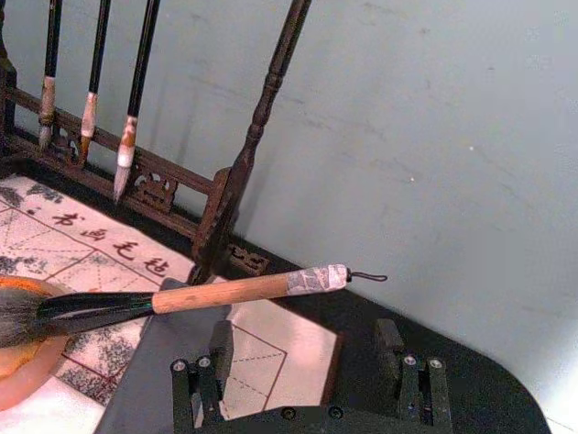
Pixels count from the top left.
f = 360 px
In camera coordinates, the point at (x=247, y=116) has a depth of 16 inches.
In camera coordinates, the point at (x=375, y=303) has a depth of 17 inches.
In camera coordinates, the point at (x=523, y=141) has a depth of 14 inches.
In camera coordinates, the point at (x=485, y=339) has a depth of 17 inches.
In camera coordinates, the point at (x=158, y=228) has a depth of 16 inches.
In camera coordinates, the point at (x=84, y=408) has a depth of 9 inches.
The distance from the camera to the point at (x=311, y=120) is 15 inches.
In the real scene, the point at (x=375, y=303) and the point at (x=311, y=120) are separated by 9 inches, point to point.
